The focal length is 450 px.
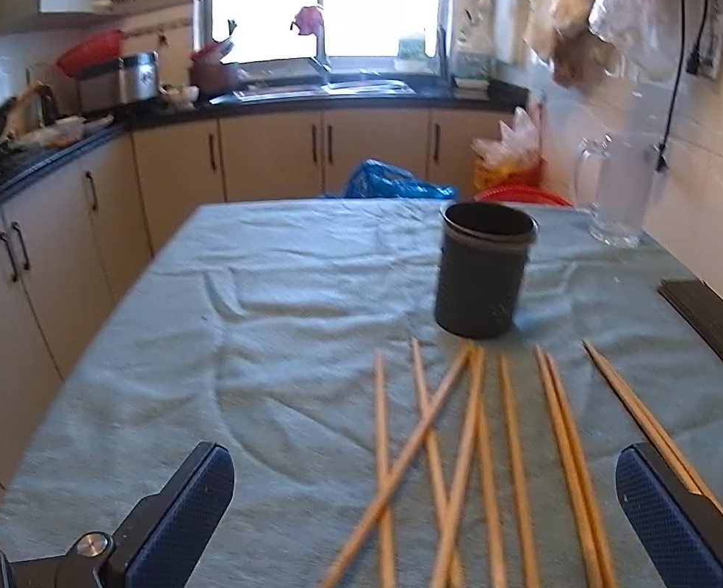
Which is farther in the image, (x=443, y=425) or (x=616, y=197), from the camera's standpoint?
(x=616, y=197)

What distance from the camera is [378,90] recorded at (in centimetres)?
153.1

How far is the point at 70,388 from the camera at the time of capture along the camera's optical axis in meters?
0.32

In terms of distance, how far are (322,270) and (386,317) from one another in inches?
4.42

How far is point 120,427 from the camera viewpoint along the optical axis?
0.954 feet

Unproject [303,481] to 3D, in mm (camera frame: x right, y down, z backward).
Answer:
(-38, 113, -258)

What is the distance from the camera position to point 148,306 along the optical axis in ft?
1.43

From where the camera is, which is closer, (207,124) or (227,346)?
(227,346)

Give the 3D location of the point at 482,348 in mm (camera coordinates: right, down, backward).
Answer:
(99, 45, -362)

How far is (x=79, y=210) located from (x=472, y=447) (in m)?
1.34

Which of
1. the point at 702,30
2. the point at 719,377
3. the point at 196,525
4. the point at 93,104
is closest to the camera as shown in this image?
the point at 196,525

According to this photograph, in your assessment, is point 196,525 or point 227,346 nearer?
point 196,525

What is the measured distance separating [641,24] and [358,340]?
2.542 ft

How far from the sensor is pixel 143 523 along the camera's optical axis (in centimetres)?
7.7

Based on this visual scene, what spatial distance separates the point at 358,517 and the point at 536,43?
1261 millimetres

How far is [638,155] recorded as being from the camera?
0.50 metres

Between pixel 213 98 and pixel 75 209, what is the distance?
79.4 centimetres

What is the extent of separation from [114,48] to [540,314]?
206.8 cm

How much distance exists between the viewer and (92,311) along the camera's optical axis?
1259mm

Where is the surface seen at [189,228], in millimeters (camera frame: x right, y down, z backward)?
(-247, -94, -611)

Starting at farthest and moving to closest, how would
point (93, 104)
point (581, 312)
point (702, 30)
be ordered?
point (93, 104) > point (702, 30) > point (581, 312)

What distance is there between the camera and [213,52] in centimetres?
160.5

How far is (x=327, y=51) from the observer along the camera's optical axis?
187.9 centimetres
